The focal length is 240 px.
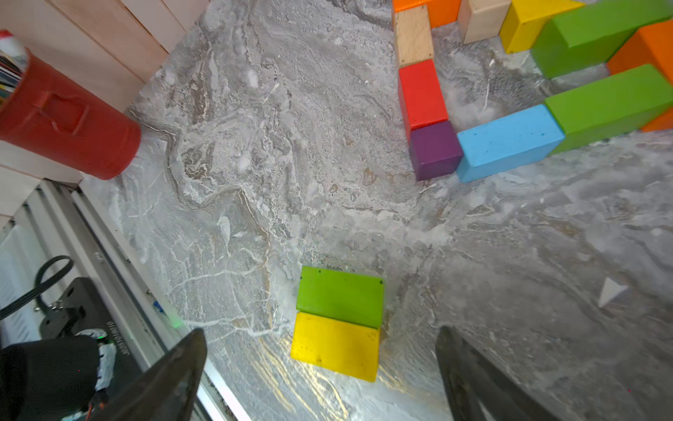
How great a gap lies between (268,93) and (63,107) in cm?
21.5

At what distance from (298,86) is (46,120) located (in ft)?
0.86

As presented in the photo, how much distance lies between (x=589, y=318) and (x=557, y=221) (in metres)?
0.06

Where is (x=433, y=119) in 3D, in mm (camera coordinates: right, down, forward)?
(85, -63, 180)

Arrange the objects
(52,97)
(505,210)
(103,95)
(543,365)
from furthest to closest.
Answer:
1. (103,95)
2. (52,97)
3. (505,210)
4. (543,365)

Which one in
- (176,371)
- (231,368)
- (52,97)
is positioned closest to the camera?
(176,371)

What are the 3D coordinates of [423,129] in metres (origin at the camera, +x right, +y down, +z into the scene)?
(0.077, -0.056, 0.180)

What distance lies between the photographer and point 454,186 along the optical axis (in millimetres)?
189

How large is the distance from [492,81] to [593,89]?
0.07 m

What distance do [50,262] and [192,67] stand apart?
290 mm

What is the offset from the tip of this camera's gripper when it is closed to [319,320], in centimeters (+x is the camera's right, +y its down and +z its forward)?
(-0.3, 2.2, 6.7)

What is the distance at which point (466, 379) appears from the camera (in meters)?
0.08

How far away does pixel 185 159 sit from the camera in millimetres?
288

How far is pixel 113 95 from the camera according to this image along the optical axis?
0.38 meters

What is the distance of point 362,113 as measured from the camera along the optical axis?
0.769 feet

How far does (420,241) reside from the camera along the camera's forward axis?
0.606ft

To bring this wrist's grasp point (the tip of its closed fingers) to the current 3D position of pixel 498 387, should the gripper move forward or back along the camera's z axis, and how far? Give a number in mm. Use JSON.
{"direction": "back", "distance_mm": 31}

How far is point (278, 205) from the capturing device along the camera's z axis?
231mm

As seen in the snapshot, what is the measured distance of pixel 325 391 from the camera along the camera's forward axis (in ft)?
0.57

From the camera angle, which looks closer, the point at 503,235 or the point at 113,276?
the point at 503,235

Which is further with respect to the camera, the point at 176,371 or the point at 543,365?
the point at 543,365

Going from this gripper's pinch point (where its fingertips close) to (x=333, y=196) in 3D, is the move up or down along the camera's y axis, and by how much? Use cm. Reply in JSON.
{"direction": "up", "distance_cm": 6.0}

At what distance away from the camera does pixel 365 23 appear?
269mm

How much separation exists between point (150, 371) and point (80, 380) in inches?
7.99

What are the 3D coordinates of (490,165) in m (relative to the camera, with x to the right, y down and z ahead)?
(0.119, -0.028, 0.165)

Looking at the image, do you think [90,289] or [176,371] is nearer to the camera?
[176,371]

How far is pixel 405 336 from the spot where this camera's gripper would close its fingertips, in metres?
0.10
